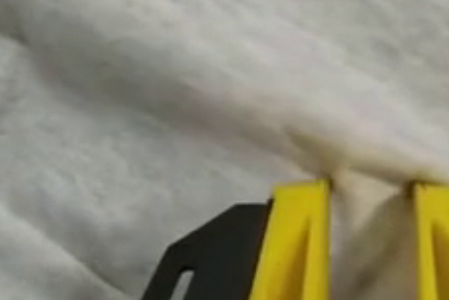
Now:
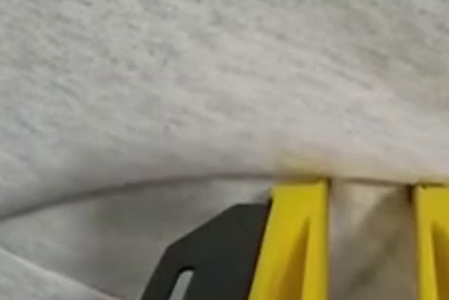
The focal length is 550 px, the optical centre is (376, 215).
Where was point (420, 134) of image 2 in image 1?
[428, 127]
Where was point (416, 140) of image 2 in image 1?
[423, 133]
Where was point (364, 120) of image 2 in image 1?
[374, 109]
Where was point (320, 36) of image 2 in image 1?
[337, 25]
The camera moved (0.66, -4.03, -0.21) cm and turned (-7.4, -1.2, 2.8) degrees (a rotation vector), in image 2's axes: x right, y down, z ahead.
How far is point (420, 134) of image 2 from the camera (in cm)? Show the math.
Same point in image 1: (428, 127)
Lens distortion: small
Without the rotation = (428, 127) rotated by (7.4, 1.2, -2.8) degrees = (435, 49)
Parallax in y = 49 - 134 = -85 px
Pixels from centre = 49 - 215 = -166 px
Depth = (focal length * move down - pixels from centre * move ahead) / parallax = (550 * (-4.03) - (-166) * (-0.21)) / (-85) = (-2216.5 - 34.86) / (-85) = -2251.36 / (-85) = 26.5 cm
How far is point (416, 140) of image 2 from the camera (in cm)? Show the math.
Same point in image 1: (423, 133)
Lens distortion: small
Without the rotation = (423, 133) rotated by (7.4, 1.2, -2.8) degrees = (430, 56)
Parallax in y = 56 - 140 = -84 px
Pixels from centre = 56 - 215 = -159 px
Depth = (focal length * move down - pixels from centre * move ahead) / parallax = (550 * (-4.03) - (-159) * (-0.21)) / (-84) = (-2216.5 - 33.39) / (-84) = -2249.89 / (-84) = 26.8 cm
